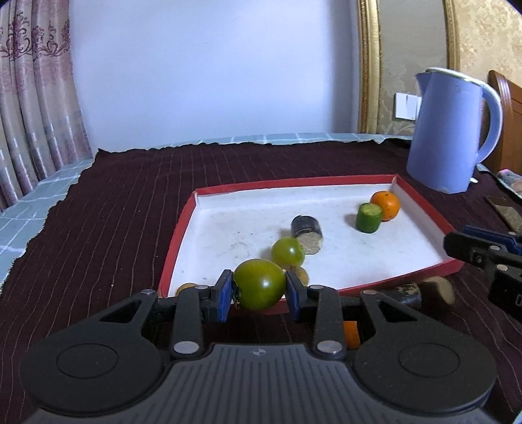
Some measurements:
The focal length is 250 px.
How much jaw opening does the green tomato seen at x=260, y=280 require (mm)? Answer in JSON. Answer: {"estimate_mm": 27}
